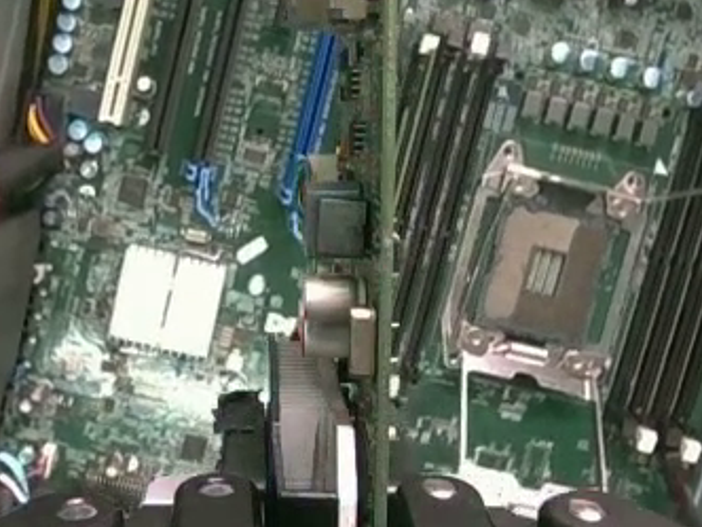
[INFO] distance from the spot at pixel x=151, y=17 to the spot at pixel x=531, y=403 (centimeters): 23.8
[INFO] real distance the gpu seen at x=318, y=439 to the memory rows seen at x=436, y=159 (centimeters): 24.5
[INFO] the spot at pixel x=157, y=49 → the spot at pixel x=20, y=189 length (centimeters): 9.0
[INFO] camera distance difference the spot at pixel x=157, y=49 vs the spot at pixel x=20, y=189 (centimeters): 5.0
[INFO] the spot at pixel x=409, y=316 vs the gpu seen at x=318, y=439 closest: gpu seen at x=318, y=439
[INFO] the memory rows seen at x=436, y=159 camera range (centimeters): 35.8
